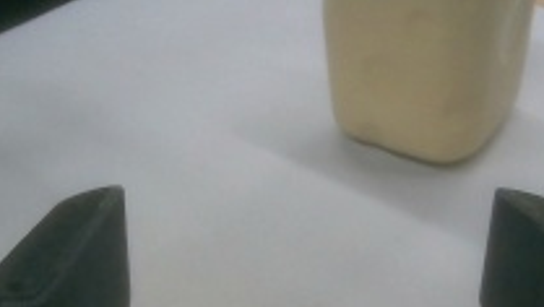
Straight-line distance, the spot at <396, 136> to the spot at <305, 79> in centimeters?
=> 10.9cm.
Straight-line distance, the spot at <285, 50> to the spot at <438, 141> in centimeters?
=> 17.4cm.
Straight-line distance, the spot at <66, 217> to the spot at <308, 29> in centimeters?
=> 38.0cm.
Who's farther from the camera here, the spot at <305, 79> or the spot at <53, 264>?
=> The spot at <305, 79>.
